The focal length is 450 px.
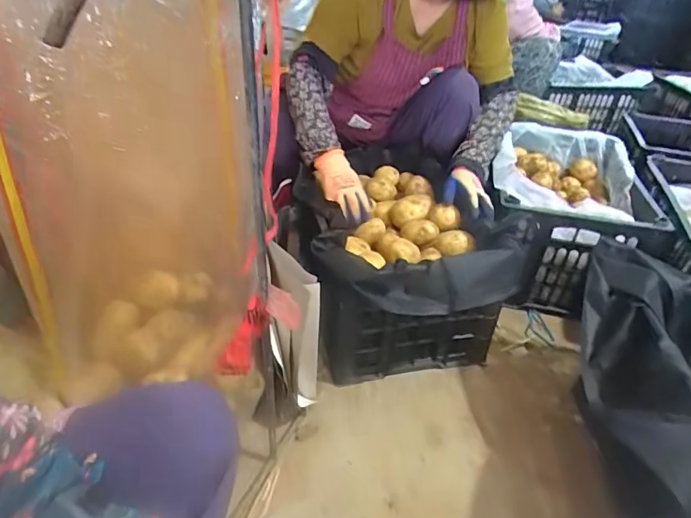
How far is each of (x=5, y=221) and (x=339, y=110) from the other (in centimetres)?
70.4

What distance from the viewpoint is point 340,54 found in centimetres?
99.3

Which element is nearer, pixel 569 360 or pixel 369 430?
pixel 369 430

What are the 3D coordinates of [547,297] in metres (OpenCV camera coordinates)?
(0.464, 0.088, 1.039)

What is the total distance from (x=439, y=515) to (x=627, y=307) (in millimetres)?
435

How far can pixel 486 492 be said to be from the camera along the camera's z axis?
2.398 ft

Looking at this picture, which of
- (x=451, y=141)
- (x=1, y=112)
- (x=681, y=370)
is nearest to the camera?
(x=1, y=112)

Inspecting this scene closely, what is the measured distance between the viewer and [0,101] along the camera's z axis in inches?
16.30

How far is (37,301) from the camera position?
57.4 cm

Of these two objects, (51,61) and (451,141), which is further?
(451,141)

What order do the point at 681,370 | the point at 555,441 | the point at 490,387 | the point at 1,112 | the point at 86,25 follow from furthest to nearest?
the point at 490,387 > the point at 555,441 > the point at 681,370 > the point at 1,112 > the point at 86,25

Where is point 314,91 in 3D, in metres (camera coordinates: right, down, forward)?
(-0.066, -0.356, 0.962)

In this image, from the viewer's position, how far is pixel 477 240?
86.5 cm

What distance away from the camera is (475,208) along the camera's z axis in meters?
0.90

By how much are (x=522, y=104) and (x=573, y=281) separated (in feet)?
1.91

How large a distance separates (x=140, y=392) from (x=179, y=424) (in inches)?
1.75

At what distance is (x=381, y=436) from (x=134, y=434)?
1.735 ft

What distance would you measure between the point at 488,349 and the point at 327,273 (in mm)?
435

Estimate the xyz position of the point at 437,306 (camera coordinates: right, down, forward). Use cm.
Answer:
(15.2, 7.8, 74.0)

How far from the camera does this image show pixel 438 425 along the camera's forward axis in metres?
0.82

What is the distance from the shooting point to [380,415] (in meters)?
0.84

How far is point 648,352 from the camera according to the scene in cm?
64.5

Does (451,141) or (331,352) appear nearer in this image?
(331,352)
